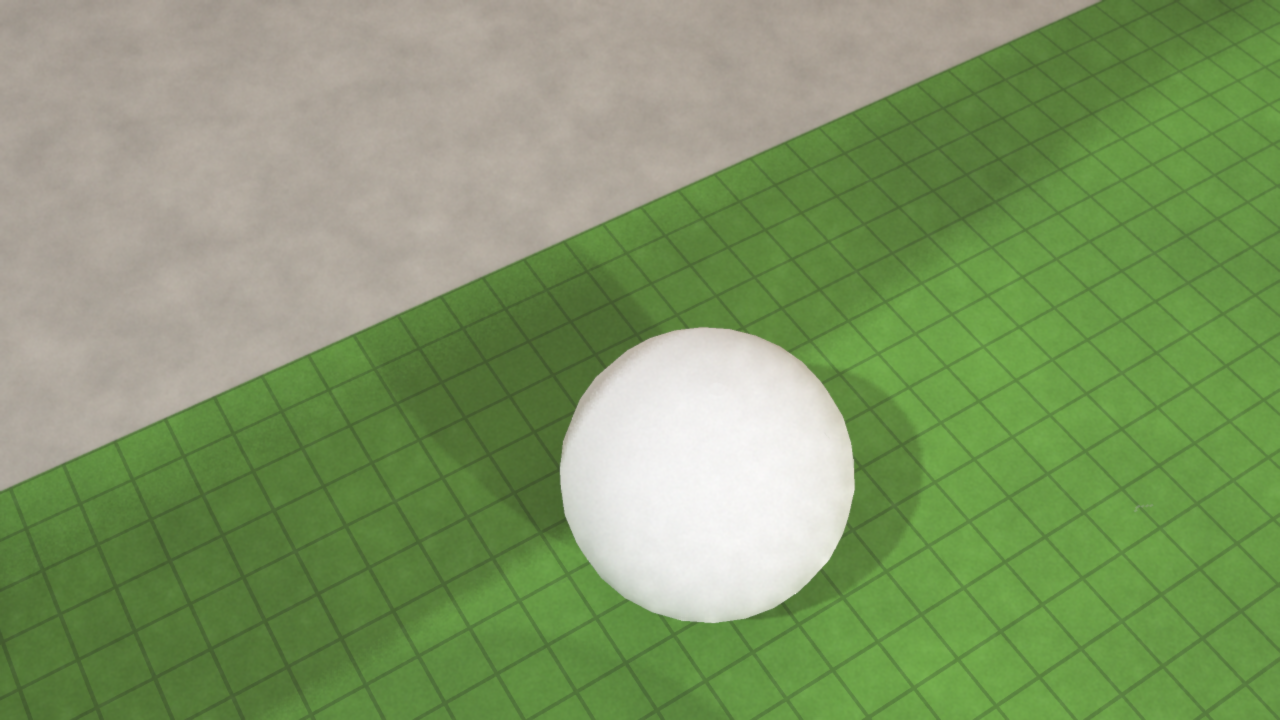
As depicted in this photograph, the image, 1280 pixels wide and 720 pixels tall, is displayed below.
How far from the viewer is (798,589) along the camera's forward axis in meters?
0.201

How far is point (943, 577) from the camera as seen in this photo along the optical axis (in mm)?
225

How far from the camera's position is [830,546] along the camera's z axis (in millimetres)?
198

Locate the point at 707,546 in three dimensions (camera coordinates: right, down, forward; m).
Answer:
(0.010, 0.027, 0.186)

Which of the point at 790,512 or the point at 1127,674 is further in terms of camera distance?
the point at 1127,674

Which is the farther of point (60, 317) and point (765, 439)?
point (60, 317)

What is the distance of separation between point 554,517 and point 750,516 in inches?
2.16

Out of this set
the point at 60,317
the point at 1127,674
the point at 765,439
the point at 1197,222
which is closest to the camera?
the point at 765,439

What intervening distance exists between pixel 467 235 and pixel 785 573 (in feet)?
3.367

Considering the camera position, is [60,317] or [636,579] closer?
[636,579]

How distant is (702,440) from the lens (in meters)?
0.186

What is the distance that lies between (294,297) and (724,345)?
1000 mm

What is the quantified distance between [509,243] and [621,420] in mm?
1009

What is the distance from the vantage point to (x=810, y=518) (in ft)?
0.625

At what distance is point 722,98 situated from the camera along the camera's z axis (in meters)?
1.311

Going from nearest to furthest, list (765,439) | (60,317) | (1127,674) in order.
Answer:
(765,439) → (1127,674) → (60,317)

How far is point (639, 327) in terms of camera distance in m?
0.256

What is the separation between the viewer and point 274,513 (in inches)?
9.03

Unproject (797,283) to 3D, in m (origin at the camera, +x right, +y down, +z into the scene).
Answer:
(0.033, -0.016, 0.264)

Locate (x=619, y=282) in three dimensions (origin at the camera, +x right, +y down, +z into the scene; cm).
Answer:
(-0.4, -1.6, 26.3)

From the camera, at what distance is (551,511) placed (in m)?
0.231

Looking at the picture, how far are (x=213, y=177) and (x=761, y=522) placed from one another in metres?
1.143
